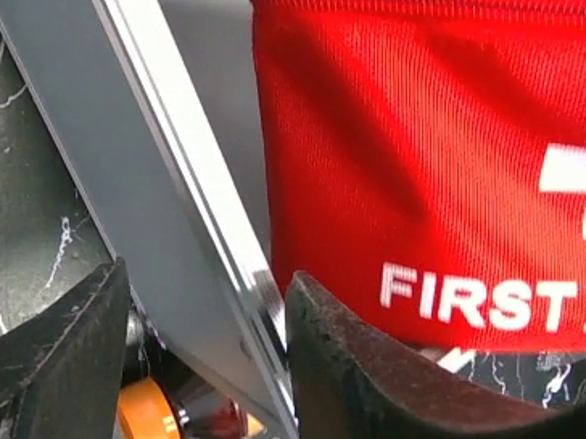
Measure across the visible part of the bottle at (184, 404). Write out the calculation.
True size ≈ 3.0 cm
Edge pixels: (172, 356), (193, 437)
Size in pixels = √((193 - 172)² + (437 - 356)²) = 84 px
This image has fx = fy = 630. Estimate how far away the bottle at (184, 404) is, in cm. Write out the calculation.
Distance from the camera = focal length × true size / size in pixels = 630 × 3.0 / 84 = 22.5 cm
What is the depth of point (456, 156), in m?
0.152
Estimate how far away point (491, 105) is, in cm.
15.0
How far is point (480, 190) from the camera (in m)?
0.154
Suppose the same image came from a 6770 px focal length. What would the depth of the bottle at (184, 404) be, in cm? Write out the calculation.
Distance from the camera = focal length × true size / size in pixels = 6770 × 3.0 / 84 = 241.8 cm
